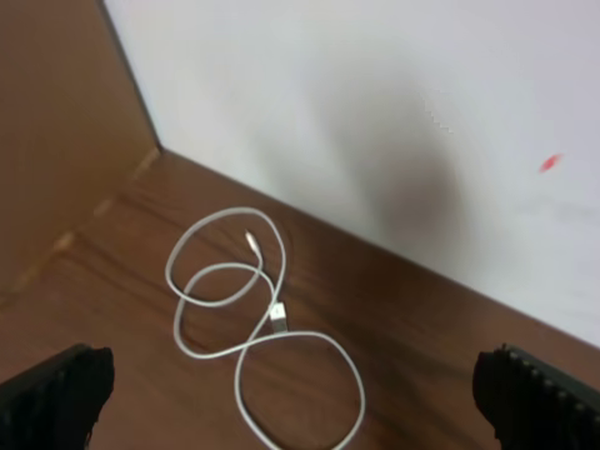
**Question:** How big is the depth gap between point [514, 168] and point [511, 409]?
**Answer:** 6.6 in

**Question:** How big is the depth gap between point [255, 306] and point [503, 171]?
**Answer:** 4.1 in

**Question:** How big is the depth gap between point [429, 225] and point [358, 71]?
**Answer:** 3.0 in

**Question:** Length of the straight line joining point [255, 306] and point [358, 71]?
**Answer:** 8.6 in

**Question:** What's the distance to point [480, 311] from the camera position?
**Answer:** 14.4 in

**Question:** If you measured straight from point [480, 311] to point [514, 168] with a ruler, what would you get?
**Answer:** 6.3 in

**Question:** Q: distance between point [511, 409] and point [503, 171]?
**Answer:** 8.2 in

